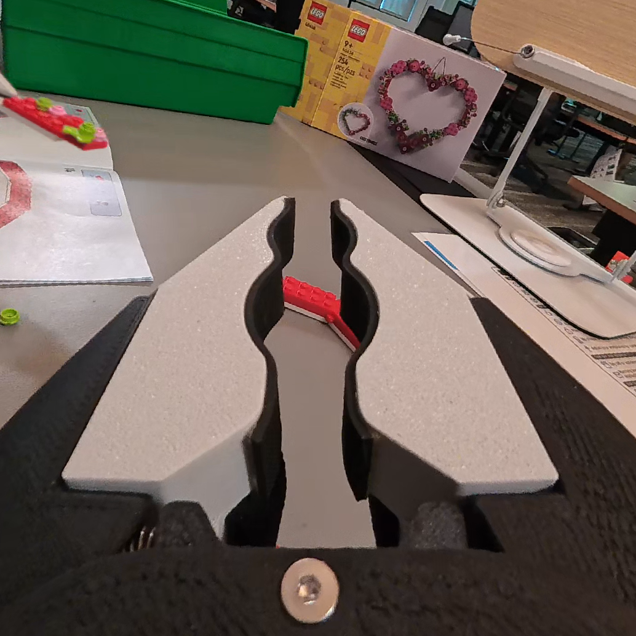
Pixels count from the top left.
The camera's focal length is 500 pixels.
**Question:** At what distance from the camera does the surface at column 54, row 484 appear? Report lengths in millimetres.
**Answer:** I'd estimate 68mm.

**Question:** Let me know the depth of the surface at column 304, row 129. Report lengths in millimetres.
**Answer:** Around 576mm.

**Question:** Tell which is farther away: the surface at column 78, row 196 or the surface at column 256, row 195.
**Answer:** The surface at column 256, row 195 is the more distant one.

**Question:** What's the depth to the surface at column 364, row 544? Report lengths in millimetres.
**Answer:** I'd say 192mm.

